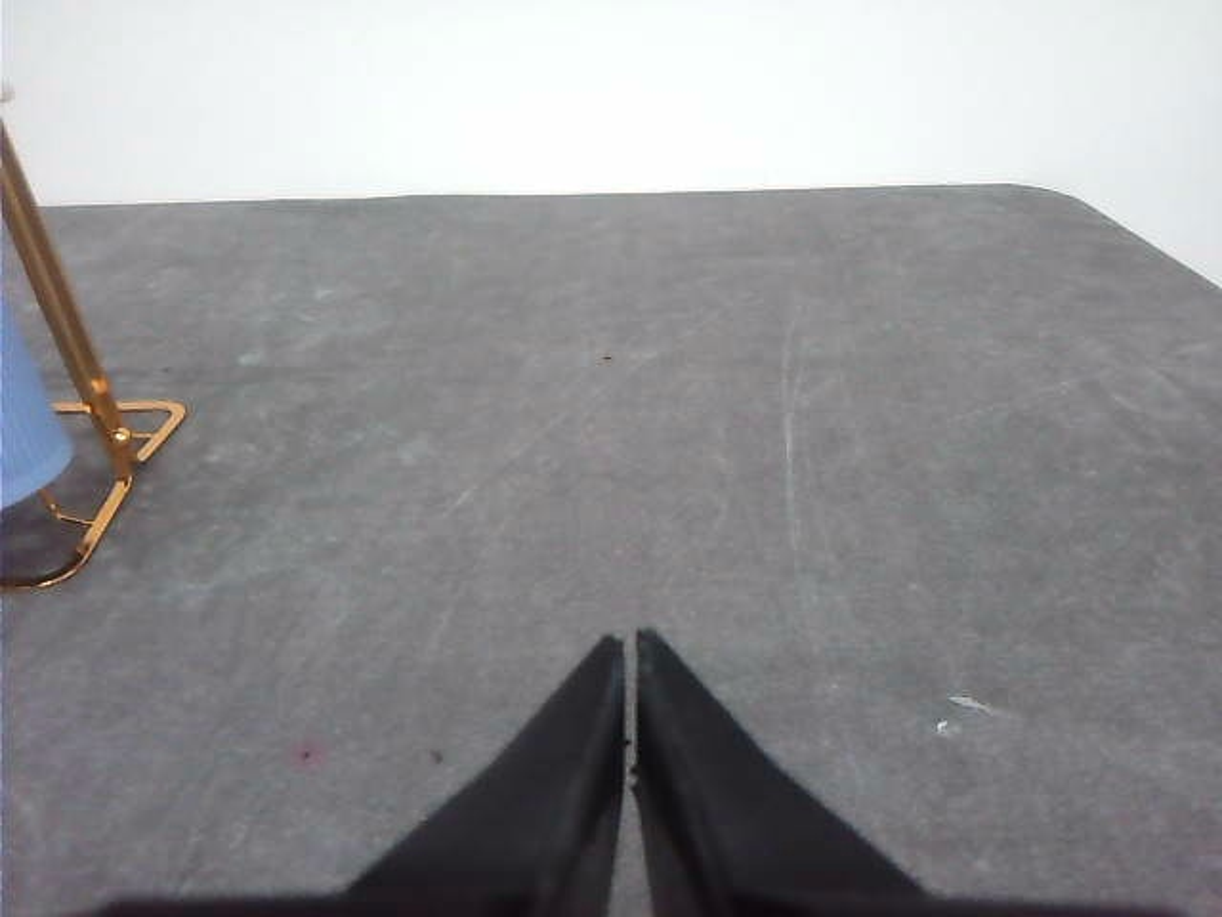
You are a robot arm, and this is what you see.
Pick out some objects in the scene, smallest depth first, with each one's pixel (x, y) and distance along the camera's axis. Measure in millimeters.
1. light blue lampshade: [35, 447]; 289 mm
2. gold metal stand: [125, 449]; 351 mm

